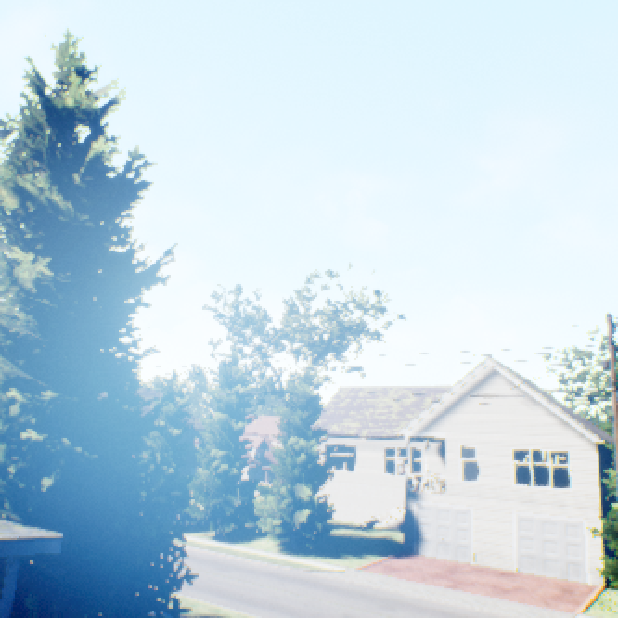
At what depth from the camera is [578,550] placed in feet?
102

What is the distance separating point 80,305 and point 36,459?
387 cm

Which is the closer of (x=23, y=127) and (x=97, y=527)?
(x=23, y=127)

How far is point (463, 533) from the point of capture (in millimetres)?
33965

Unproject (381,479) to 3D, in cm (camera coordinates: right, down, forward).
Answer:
(487, 1210, 4254)

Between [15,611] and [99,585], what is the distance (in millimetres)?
1882

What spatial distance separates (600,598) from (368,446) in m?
17.9

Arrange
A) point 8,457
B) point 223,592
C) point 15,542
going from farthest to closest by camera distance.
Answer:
point 223,592
point 8,457
point 15,542

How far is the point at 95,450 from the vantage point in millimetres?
13603

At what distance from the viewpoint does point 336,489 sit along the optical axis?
145 ft

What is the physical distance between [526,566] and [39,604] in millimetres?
26602

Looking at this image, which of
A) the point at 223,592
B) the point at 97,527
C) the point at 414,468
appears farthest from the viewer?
the point at 414,468

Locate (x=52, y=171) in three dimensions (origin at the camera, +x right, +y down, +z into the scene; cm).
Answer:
(-633, -336, 1402)

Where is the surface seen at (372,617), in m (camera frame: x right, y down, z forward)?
(2.07, 10.68, 20.74)

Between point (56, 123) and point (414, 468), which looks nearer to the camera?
point (56, 123)

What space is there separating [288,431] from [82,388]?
22312 mm

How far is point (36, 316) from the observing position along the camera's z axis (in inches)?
552

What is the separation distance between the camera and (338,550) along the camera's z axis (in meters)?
33.9

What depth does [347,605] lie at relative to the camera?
72.3 ft

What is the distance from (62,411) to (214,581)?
1366cm

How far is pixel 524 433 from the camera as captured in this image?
33.6 metres

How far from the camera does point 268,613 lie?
19.7 metres

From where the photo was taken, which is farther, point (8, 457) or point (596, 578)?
point (596, 578)
